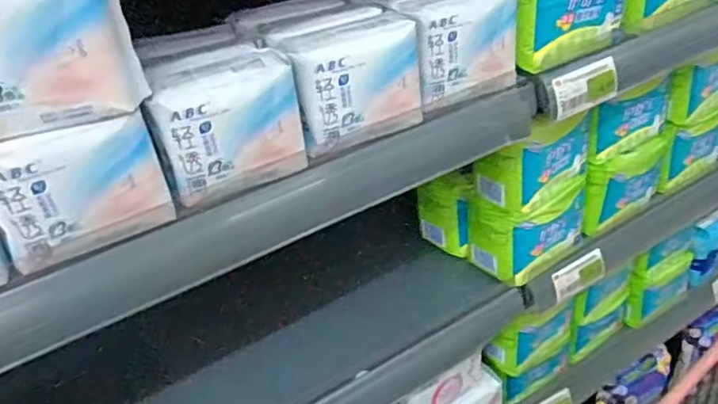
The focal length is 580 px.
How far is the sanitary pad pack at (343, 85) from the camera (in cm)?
45.5
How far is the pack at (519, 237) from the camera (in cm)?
67.1
